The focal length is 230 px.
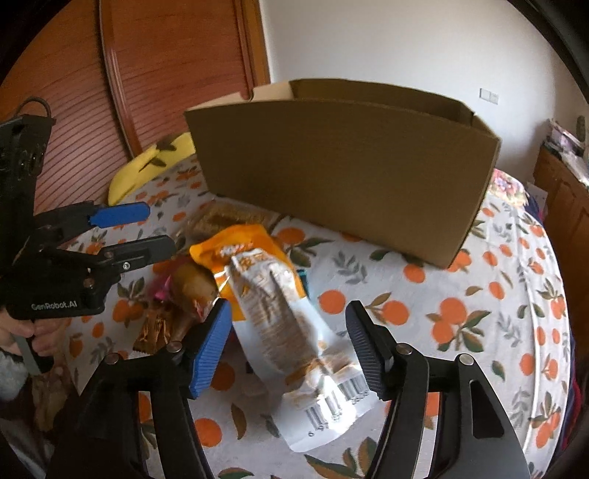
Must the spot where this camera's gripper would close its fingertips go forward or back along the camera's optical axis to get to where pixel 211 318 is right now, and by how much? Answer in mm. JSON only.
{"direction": "back", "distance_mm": 33}

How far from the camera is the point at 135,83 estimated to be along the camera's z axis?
0.50 metres

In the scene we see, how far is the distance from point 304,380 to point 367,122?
0.15m

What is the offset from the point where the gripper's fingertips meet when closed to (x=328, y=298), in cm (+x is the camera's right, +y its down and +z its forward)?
(2.9, 0.5, 3.7)

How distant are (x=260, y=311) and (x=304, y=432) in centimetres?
7.6

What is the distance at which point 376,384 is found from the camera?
0.07 meters

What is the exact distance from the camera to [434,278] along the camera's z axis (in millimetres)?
163

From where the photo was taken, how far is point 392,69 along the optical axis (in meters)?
1.25

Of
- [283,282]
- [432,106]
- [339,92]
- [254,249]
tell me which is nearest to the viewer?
[283,282]

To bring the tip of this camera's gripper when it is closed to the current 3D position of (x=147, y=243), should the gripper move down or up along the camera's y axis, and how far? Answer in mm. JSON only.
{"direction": "up", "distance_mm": 37}

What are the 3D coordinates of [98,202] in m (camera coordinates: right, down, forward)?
(-0.664, -0.145, 0.570)

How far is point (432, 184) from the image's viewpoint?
0.424ft

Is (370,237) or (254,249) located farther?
(370,237)

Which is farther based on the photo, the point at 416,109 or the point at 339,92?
the point at 339,92

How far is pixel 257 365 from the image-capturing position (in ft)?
0.35

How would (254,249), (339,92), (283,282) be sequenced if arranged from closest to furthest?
(283,282), (254,249), (339,92)

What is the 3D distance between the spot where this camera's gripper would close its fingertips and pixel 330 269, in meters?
0.07

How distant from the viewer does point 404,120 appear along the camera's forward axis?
0.11 m

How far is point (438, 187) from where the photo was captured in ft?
0.42

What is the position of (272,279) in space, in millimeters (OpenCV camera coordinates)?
(-11, 22, 141)

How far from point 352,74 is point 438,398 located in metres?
2.07

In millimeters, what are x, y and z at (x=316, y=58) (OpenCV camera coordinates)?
(240, -1610, 1468)

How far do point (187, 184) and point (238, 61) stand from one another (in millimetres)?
956

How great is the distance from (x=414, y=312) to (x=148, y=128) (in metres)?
0.90

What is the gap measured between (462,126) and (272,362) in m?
0.17

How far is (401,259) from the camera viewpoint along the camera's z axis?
0.18m

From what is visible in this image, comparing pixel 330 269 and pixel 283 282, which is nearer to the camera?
pixel 283 282
